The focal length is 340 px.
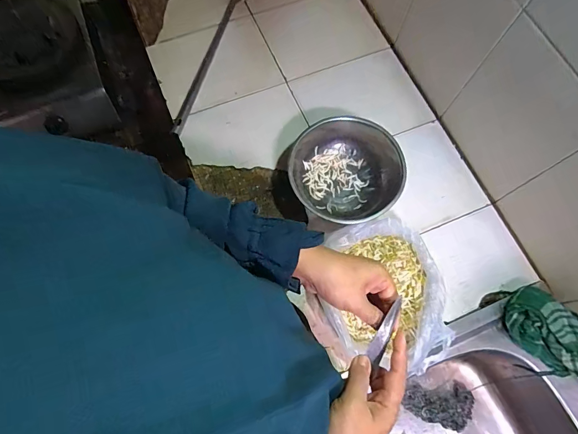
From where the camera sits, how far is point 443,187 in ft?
2.14

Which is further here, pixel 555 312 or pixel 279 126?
pixel 279 126

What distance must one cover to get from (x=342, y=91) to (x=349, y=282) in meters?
0.60

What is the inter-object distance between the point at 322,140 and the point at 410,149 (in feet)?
0.56

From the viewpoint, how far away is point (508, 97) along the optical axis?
545 millimetres

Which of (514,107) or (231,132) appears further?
(231,132)

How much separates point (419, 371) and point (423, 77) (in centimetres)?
46.2

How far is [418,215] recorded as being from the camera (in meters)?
0.63

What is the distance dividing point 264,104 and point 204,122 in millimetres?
138

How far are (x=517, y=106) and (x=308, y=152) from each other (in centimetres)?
33.6

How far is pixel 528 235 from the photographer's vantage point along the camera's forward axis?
60.2 centimetres

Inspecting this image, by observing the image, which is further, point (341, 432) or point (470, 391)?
point (470, 391)

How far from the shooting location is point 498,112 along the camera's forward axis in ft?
1.85

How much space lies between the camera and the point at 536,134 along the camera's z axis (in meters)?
0.55

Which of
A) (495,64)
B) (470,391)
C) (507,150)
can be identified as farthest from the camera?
(470,391)

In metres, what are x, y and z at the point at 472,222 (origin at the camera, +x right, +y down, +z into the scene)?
(0.336, 0.010, 0.636)

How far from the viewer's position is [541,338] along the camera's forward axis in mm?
547

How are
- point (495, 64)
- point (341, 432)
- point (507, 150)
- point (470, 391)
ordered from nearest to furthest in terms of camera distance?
point (341, 432), point (495, 64), point (507, 150), point (470, 391)

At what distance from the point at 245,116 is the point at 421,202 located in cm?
39.4

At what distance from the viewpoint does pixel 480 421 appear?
663 mm

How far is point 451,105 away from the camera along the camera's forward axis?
0.58 m

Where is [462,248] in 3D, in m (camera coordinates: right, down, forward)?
(0.310, 0.057, 0.619)

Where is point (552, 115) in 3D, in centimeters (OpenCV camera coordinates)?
(39.4, -15.2, 52.9)
